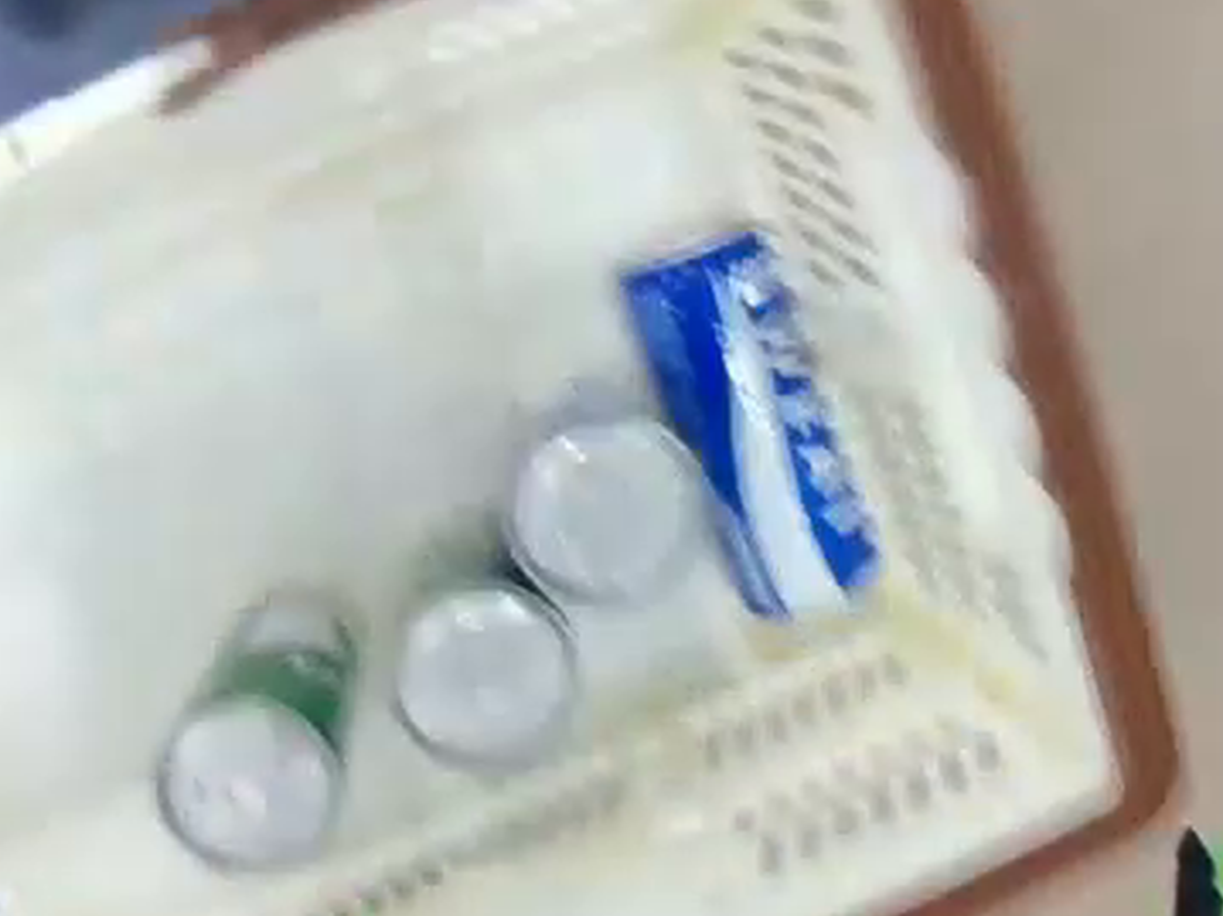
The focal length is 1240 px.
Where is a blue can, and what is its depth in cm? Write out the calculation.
Position in the image: (723, 338)
Endpoints: (692, 252), (820, 612)
Span in the image = sqrt((820 - 692)^2 + (612 - 252)^2) = 382 px
True span: about 12.6 cm
Depth = focal length * true span / span in the image = 1240 * 12.6 / 382 = 40.9 cm
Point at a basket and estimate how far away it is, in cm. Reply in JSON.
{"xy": [206, 338], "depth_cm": 39.6}
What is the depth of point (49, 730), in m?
0.410
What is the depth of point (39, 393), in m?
0.384
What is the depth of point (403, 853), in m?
0.435
